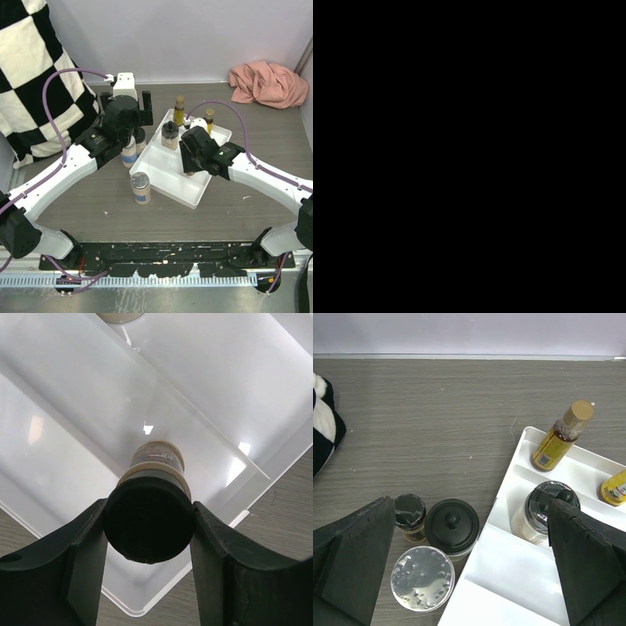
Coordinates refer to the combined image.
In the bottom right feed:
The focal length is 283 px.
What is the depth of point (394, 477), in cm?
44.4
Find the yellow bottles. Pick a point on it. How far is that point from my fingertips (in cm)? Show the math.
Where the fingertips would meet: pixel (470, 505), depth: about 14.9 cm
Yellow bottles: pixel (551, 448), depth: about 40.1 cm
Forward = object depth - fingertip depth = 40.1 - 14.9 = 25.2 cm
Right of the fingertips: about 11.2 cm
Down from the fingertips: about -5.0 cm
Total distance = sqrt(forward^2 + right^2 + down^2) = sqrt(25.2^2 + 11.2^2 + (-5.0)^2) = 28.0 cm
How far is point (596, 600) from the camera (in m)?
0.090
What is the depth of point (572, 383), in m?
0.549
